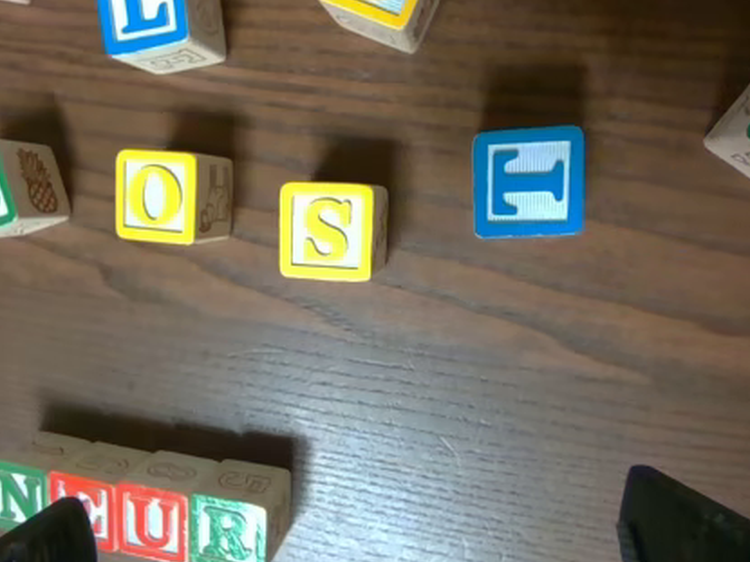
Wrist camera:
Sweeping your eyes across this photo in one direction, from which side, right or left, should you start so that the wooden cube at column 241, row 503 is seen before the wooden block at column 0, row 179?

right

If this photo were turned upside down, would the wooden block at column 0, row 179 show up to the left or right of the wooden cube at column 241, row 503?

right

